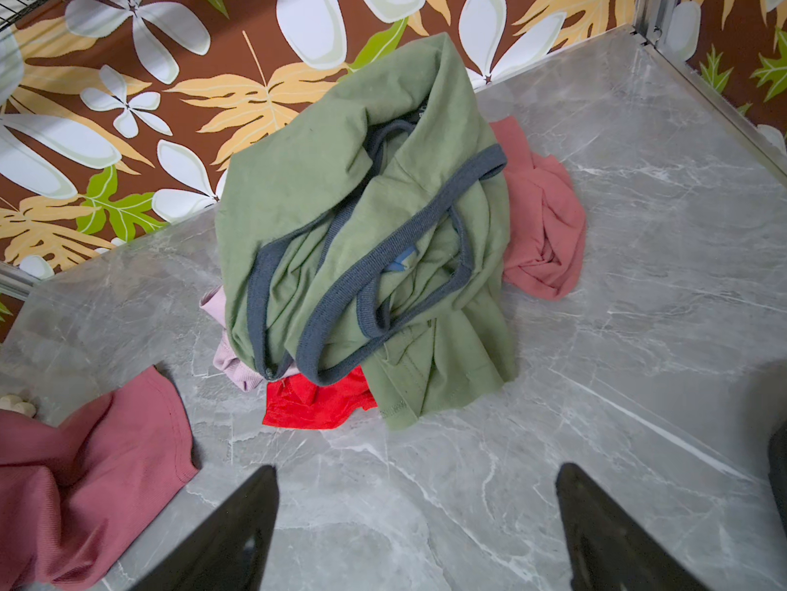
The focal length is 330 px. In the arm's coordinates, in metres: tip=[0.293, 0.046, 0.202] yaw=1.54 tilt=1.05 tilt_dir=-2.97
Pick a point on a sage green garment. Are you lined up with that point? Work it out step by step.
Sage green garment: pixel (446, 360)
Where the gripper would land if lowered straight down: (498, 500)
Offset right in the picture ≈ -0.023 m
Offset up in the picture ≈ 0.091 m
Picture right, in the arm's axes = (cos(yaw), sin(yaw)) = (cos(1.54), sin(1.54)) = (0.031, 1.000)
Picture up, in the arm's axes = (-sin(yaw), cos(yaw)) = (-1.000, 0.031)
Move = offset right × picture right + offset up × picture up = -0.023 × (0.031, 1.000) + 0.091 × (-1.000, 0.031) = (-0.092, -0.020) m
Goal = tip + move = (0.293, 0.046) + (-0.092, -0.020) = (0.201, 0.026) m
Length of the move = √((-0.092)² + (-0.020)²) = 0.094 m
Lined up (within 0.02 m)? 0.094 ≥ 0.02, so no
